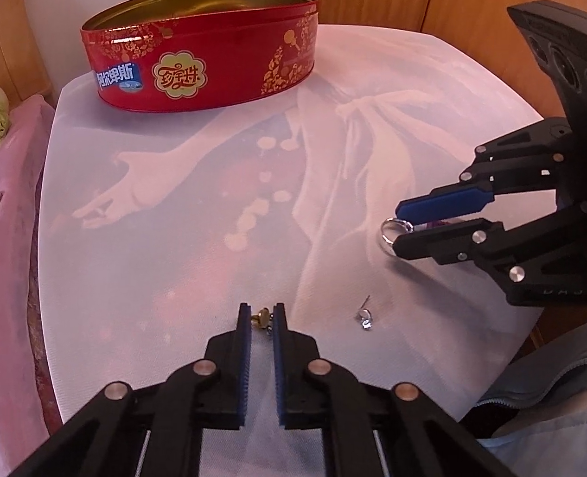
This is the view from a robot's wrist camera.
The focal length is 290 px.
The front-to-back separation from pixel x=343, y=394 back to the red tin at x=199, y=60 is 4 inches.
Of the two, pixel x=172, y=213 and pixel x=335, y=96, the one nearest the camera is pixel x=172, y=213.
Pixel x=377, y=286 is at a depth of 6 inches.
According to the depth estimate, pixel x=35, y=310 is 15 inches from the camera.
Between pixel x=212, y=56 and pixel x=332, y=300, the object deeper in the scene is pixel x=212, y=56.
